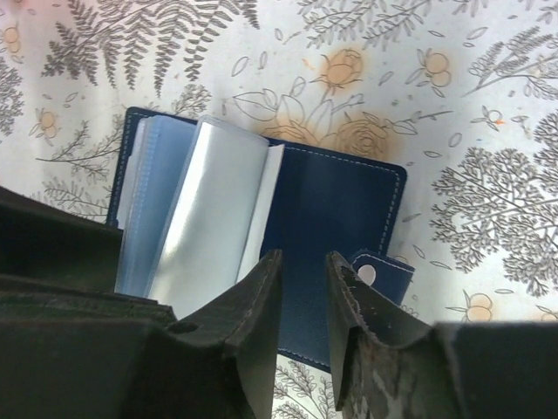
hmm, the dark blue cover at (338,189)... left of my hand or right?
right
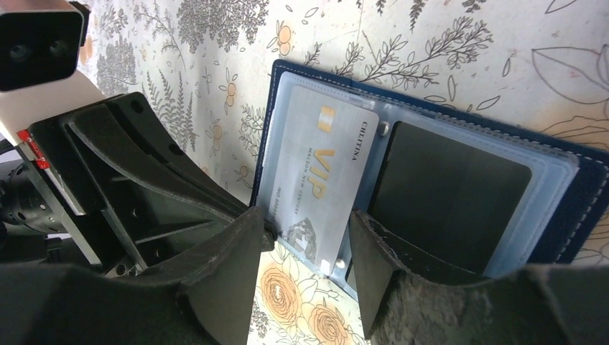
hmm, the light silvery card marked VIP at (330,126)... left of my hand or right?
right
